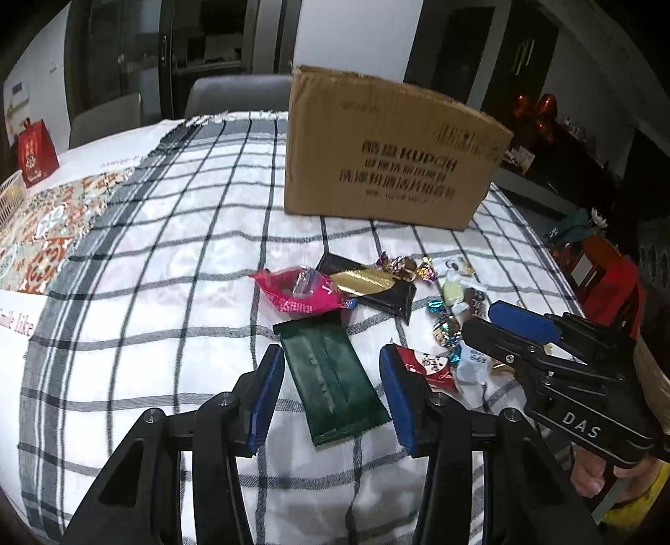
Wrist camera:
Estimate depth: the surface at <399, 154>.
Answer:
It's roughly 0.216 m from the lens.
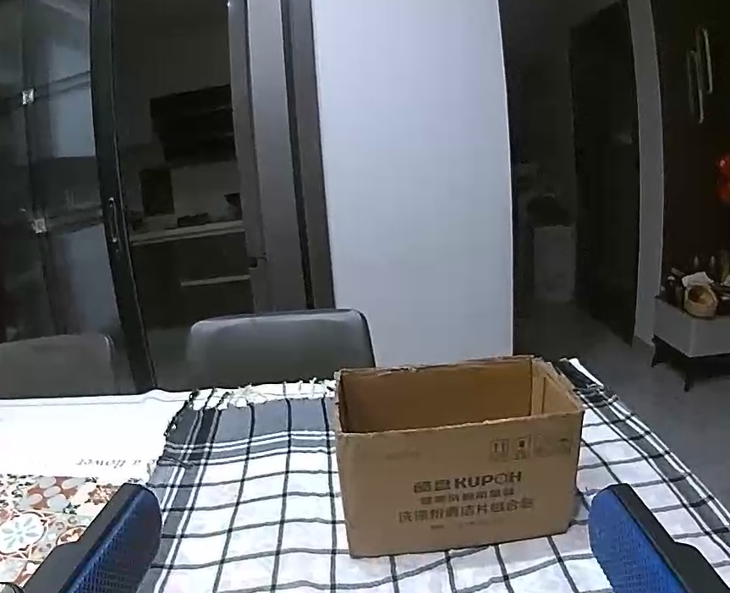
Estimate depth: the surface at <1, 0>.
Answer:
It's roughly 1.454 m from the lens.
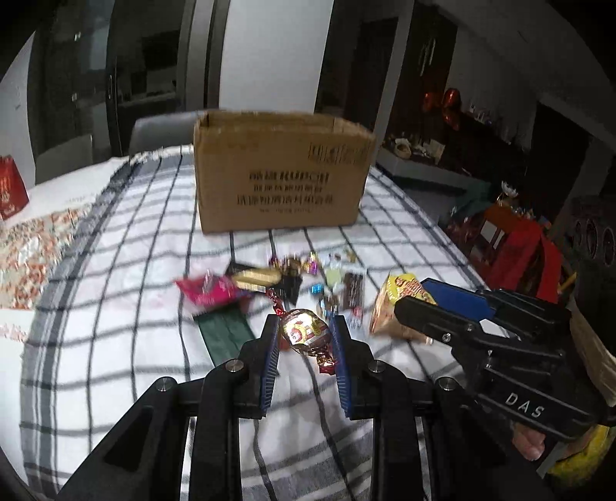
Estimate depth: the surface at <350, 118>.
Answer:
It's roughly 2.909 m from the lens.
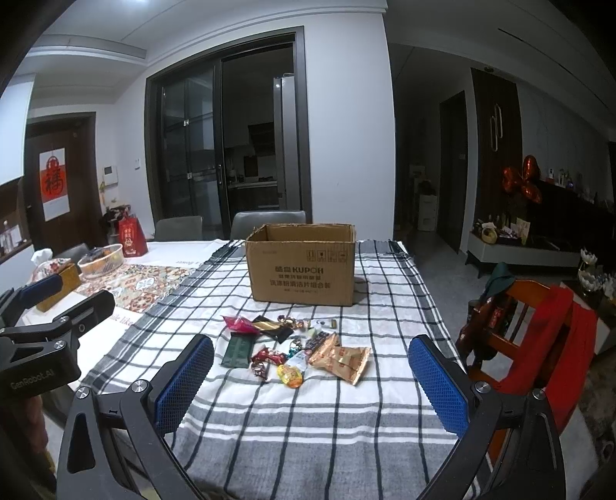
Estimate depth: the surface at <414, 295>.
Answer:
It's roughly 0.541 m from the lens.
